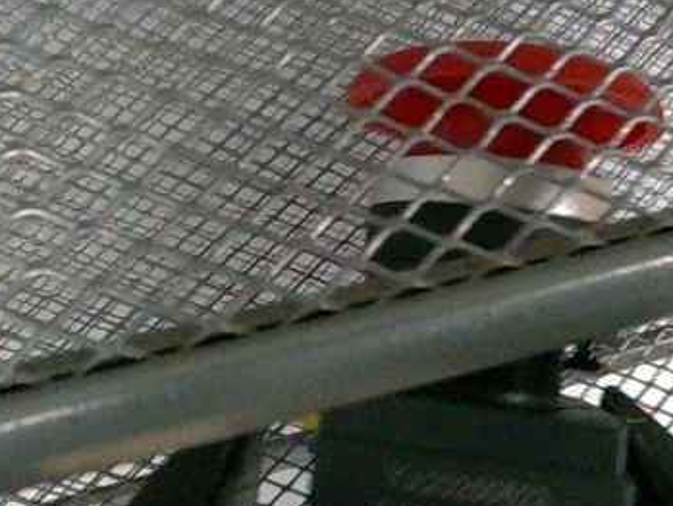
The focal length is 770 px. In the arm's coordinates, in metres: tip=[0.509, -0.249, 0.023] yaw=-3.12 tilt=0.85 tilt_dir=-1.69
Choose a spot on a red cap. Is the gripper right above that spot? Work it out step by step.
Red cap: pixel (548, 68)
Going straight down, the gripper lands at: (415, 382)
Offset right in the image ≈ 0.012 m
Offset up in the image ≈ 0.037 m
Image right, in the arm's axes = (cos(yaw), sin(yaw)) = (cos(-3.12), sin(-3.12)) = (-1.000, -0.022)
Image up, in the arm's axes = (-sin(yaw), cos(yaw)) = (0.022, -1.000)
Move = offset right × image right + offset up × image up = 0.012 × (-1.000, -0.022) + 0.037 × (0.022, -1.000) = (-0.011, -0.037) m
Goal = tip + move = (0.509, -0.249) + (-0.011, -0.037) = (0.498, -0.286) m
Length of the move = √((-0.011)² + (-0.037)²) = 0.039 m
Lined up (within 0.02 m)? 0.039 ≥ 0.02, so no
